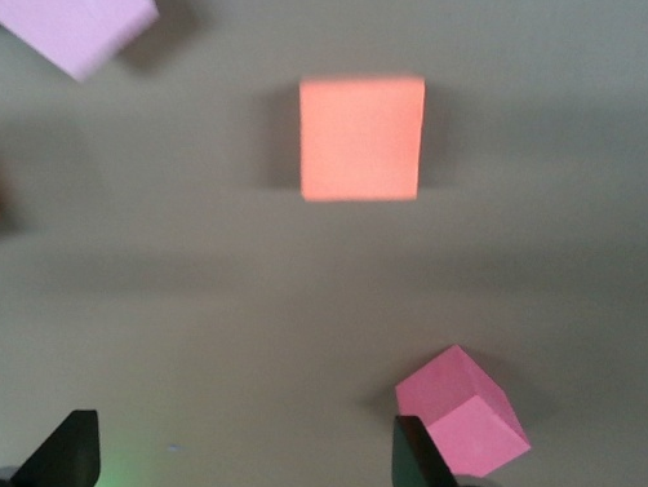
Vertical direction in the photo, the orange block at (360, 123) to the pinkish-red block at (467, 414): down.
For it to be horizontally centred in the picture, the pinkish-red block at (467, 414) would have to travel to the left.
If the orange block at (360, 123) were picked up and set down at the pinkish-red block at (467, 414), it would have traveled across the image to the right.
